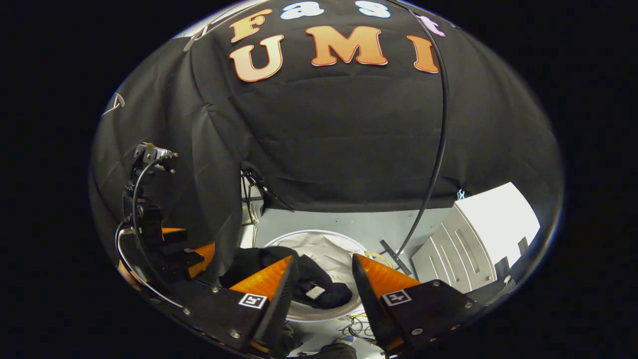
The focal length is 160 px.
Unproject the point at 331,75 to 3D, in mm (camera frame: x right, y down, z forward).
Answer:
(52, -572, 581)

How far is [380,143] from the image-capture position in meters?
0.782

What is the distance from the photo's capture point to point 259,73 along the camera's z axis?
23.51 inches

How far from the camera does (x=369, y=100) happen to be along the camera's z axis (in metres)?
0.639

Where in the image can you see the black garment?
[319, 286]

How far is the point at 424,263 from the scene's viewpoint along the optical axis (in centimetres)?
55.1

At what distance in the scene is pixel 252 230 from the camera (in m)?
1.129

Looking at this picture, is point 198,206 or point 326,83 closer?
point 326,83

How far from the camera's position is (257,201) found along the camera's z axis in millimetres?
1340

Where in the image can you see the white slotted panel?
[463,254]

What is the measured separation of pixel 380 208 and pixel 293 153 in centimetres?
76.0

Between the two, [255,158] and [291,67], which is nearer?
[291,67]

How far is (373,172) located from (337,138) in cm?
32.2

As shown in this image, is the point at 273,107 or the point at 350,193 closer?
the point at 273,107

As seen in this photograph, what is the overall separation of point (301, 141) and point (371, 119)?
1.311ft

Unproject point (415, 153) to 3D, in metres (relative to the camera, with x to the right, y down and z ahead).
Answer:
(0.551, -0.193, 0.781)

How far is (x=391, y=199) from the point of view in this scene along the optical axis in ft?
3.450

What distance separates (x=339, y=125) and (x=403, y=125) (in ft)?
1.115

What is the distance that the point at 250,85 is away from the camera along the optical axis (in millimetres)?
650
